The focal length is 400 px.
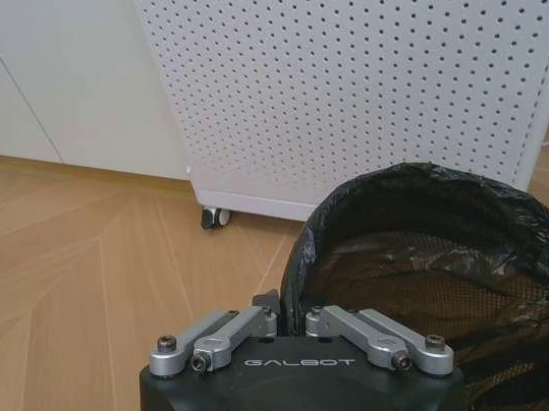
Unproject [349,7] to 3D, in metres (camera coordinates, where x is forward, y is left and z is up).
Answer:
(0.459, -0.085, 0.225)

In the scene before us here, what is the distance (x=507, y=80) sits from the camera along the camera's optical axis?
17.68 inches

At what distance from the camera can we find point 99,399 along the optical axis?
1.930 ft

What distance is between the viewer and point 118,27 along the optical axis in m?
0.66

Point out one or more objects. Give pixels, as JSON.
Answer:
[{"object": "trash bin", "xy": [447, 275]}]

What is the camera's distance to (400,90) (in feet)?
1.64

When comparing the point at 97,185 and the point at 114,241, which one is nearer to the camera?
the point at 114,241

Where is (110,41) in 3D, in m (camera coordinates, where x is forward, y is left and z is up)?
(0.682, 0.282, 0.282)

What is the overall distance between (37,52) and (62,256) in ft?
1.36

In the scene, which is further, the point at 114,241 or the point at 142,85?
the point at 114,241

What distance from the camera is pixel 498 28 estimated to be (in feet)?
1.38

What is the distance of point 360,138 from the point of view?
0.57 meters

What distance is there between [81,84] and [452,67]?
666 millimetres

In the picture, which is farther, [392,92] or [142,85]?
[142,85]

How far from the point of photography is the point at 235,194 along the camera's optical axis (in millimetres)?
747

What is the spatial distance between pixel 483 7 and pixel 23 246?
0.96m

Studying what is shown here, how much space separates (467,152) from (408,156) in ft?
0.24

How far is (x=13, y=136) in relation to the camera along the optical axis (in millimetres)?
991
